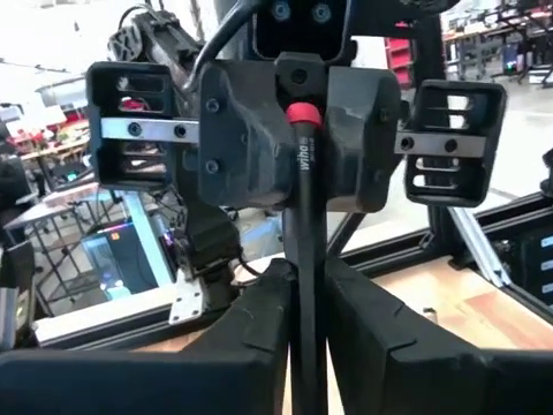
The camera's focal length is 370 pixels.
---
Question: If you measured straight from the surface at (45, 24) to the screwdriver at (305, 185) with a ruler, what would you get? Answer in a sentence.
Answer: I'd say 5410 mm.

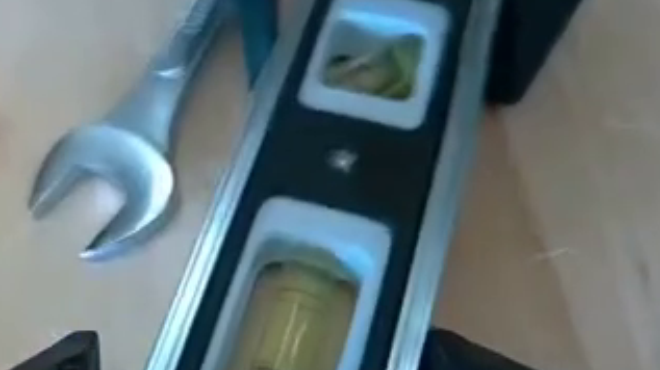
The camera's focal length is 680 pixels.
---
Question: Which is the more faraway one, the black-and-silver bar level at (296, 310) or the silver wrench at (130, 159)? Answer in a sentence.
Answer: The silver wrench is more distant.

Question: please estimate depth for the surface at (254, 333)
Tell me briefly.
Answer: Approximately 112 mm.

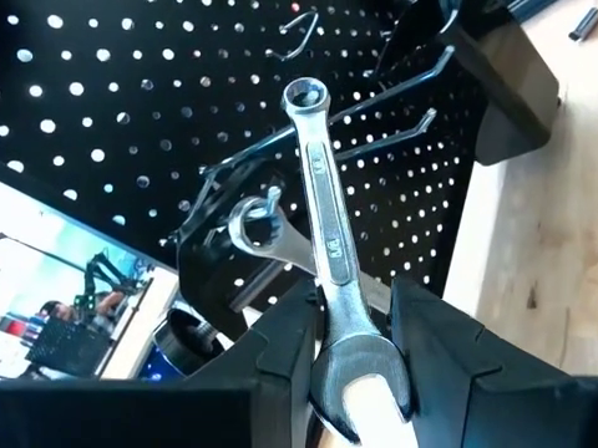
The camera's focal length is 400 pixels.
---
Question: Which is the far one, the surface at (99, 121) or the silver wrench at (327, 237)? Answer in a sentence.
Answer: I'd go with the surface at (99, 121).

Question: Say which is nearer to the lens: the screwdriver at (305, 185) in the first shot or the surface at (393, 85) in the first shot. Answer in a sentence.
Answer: The screwdriver at (305, 185) in the first shot is nearer the lens.

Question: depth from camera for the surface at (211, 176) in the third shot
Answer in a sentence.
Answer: Its depth is about 235 mm.

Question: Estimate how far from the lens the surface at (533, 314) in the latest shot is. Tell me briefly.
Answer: Somewhere near 275 mm.

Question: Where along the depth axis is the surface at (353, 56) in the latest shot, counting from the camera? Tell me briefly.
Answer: 331 mm.

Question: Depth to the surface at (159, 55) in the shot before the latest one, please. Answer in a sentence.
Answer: The depth is 150 mm.

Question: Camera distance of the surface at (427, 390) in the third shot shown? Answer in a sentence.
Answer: The surface at (427, 390) in the third shot shown sits about 78 mm away.

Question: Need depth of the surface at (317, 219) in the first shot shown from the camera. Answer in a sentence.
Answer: The surface at (317, 219) in the first shot shown sits about 97 mm away.

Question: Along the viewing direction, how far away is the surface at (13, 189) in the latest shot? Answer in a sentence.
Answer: It's 188 mm away.

